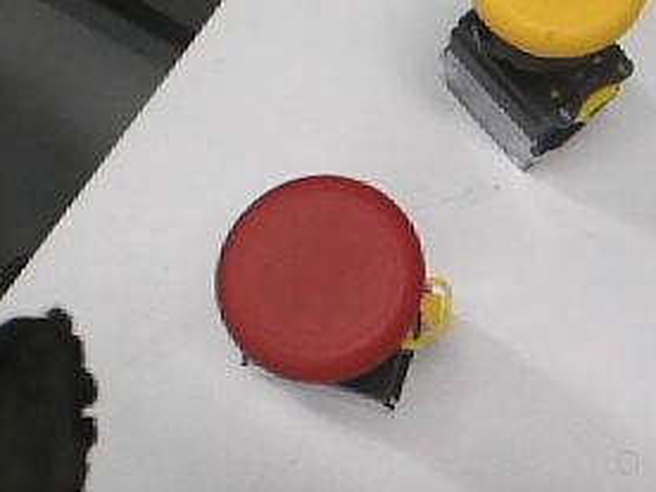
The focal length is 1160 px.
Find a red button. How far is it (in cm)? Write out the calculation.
Location: (322, 260)
Opposite edges: (217, 279), (424, 279)
Span in the image = 424 - 217 = 207 px
Real span ≈ 3.7 cm
Distance from the camera = focal length × real span / span in the image = 1160 × 3.7 / 207 = 20.7 cm
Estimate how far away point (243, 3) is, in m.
0.311
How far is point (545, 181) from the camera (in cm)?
29.9
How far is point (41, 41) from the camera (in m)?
1.086
